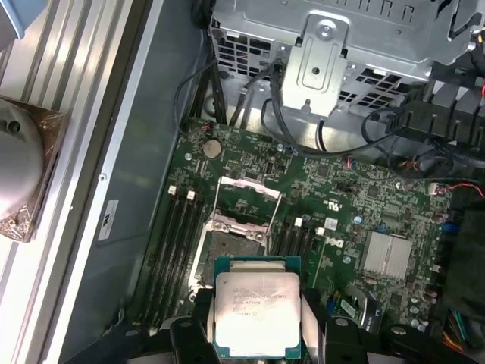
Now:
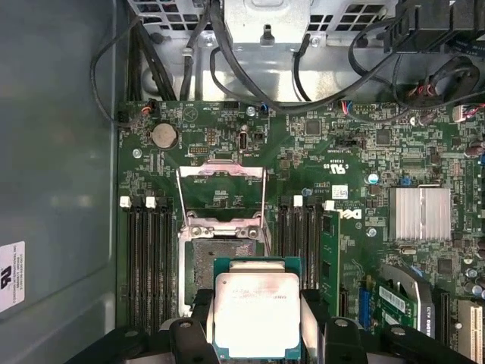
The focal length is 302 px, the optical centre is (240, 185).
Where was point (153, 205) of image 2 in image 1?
[192, 198]
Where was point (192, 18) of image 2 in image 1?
[254, 70]
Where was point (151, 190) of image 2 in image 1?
[192, 186]
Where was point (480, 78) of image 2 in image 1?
[453, 167]
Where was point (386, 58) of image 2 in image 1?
[387, 136]
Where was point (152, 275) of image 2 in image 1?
[176, 249]
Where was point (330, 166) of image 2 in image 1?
[328, 203]
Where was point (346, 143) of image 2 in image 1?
[344, 189]
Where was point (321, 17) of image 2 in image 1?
[348, 93]
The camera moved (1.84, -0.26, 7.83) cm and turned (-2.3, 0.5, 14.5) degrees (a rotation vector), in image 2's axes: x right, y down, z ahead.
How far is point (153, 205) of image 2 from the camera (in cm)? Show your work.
Same point in image 1: (192, 198)
Lens distortion: small
Corrected for the turn = (192, 198) rotated by (2.3, -0.5, -14.5) degrees = (193, 198)
Parallax in x = 193 - 153 = 40 px
Pixels from centre = 193 - 240 = -47 px
Depth = (focal length * move right - pixels from centre * move ahead) / parallax = (302 * 1.84 - (-47) * 7.83) / 40 = (555.68 - (-368.01)) / 40 = 923.69 / 40 = 23.1 cm
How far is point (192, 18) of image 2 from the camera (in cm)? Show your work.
Same point in image 1: (254, 70)
Lens distortion: small
Corrected for the turn = (254, 70) rotated by (2.3, -0.5, -14.5) degrees = (220, 57)
Parallax in y = 57 - 18 = 39 px
Pixels from centre = 57 - 185 = -128 px
Depth = (focal length * move down - pixels from centre * move ahead) / parallax = (302 * (-0.26) - (-128) * 7.83) / 39 = (-78.52 - (-1002.24)) / 39 = 923.72 / 39 = 23.7 cm
